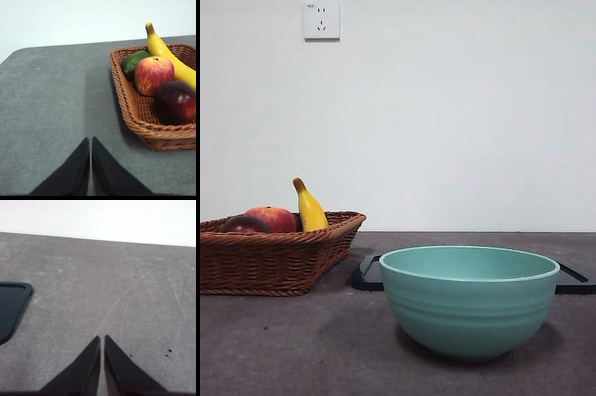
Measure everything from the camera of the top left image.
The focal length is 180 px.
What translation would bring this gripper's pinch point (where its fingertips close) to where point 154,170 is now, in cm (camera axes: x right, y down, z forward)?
(7.4, 6.1, 11.4)

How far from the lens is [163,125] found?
29.4cm

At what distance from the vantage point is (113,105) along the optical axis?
0.358m

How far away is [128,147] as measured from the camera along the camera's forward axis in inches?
10.58

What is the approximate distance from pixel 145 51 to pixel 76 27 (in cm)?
33.8

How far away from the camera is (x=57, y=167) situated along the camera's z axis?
244mm

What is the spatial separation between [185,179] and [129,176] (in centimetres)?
18.5

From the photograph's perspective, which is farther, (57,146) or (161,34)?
(161,34)

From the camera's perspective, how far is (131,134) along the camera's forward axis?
291mm

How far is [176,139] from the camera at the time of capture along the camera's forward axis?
23.3cm

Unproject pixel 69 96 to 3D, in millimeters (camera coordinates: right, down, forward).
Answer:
(-59, -2, 390)

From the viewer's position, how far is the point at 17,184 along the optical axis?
0.226 metres

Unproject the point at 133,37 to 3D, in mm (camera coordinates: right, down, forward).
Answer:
(135, -231, 717)

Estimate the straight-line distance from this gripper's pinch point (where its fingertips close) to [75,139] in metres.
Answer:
0.170

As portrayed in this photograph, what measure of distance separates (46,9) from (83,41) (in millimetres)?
165

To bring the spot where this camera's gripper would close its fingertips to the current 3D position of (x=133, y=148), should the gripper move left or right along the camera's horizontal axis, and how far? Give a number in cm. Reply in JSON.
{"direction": "right", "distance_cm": 5.5}

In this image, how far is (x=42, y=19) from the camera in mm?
648

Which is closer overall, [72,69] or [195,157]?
[195,157]

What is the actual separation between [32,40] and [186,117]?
0.607m

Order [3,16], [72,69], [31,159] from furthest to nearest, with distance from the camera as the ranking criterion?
[3,16] > [72,69] > [31,159]

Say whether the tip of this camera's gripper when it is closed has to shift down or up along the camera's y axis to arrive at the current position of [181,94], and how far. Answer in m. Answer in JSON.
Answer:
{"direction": "up", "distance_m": 0.035}

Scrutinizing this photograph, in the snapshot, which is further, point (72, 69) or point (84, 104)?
point (72, 69)

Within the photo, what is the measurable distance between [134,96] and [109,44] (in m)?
0.378

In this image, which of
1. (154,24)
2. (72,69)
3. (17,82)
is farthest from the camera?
(154,24)

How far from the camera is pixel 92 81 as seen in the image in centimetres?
44.2

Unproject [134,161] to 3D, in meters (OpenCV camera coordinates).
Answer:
(0.048, 0.084, 0.249)

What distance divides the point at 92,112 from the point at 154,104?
11.1 cm
